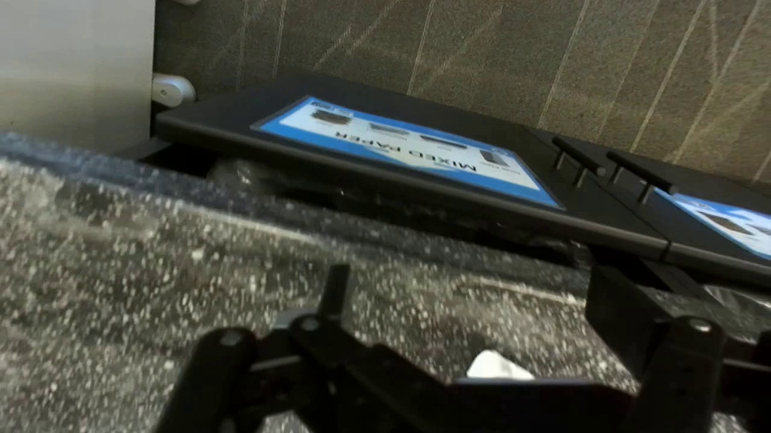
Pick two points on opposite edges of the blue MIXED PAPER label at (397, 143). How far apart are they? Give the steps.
Actual span ~ 27.8 cm
Edges: (281, 113), (537, 180)
Span in the image = sqrt((537 - 281)**2 + (180 - 113)**2) = 265 px
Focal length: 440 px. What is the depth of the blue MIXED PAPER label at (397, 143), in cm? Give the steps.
Distance from the camera = focal length * actual span / span in the image = 440 * 27.8 / 265 = 46.2 cm
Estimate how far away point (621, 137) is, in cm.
99.2
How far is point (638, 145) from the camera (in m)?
1.00
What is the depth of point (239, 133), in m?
0.37
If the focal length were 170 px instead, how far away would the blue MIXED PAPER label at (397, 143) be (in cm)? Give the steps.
Distance from the camera = focal length * actual span / span in the image = 170 * 27.8 / 265 = 17.8 cm
